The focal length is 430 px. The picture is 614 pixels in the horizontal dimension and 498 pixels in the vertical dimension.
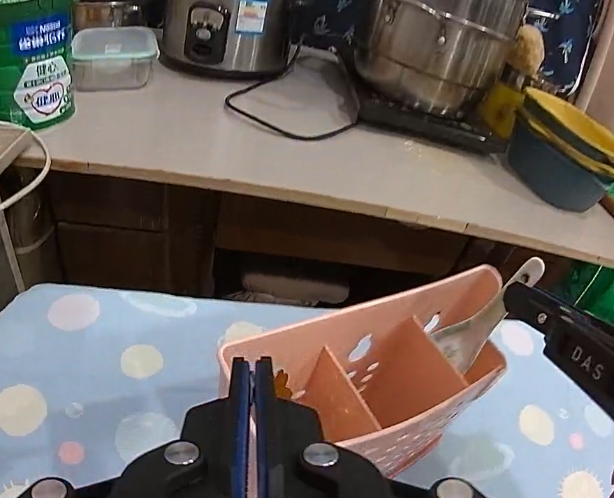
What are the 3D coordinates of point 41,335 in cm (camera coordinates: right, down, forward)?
(-22.4, 7.4, 30.9)

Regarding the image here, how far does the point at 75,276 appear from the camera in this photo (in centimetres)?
72.1

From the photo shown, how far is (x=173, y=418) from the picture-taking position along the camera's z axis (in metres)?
0.289

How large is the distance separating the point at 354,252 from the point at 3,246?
0.539m

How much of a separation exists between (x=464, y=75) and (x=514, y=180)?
8.02 inches

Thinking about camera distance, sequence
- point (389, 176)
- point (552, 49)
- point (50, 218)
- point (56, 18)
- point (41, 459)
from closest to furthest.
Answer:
point (41, 459)
point (56, 18)
point (389, 176)
point (50, 218)
point (552, 49)

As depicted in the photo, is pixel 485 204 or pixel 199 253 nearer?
pixel 485 204

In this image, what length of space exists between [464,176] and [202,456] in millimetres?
640

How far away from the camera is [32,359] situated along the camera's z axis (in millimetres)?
290

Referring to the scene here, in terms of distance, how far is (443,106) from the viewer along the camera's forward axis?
66.6 centimetres

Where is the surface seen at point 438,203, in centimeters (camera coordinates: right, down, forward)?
(17.5, -6.0, 55.0)

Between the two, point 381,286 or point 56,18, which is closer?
point 56,18

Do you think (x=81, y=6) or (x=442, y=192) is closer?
(x=442, y=192)

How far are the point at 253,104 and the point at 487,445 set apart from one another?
566 mm

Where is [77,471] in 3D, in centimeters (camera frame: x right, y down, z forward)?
(-15.4, 15.5, 23.5)

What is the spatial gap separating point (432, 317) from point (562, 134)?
51.9 centimetres

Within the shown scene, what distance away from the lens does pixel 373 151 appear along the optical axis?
619 mm

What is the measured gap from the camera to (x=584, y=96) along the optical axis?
0.864 metres

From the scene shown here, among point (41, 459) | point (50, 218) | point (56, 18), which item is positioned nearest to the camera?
point (41, 459)

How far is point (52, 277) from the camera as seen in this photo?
704 millimetres

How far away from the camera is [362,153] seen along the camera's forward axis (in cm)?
60.3

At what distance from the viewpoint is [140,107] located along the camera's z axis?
0.568 meters

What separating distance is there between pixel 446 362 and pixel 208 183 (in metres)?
0.339
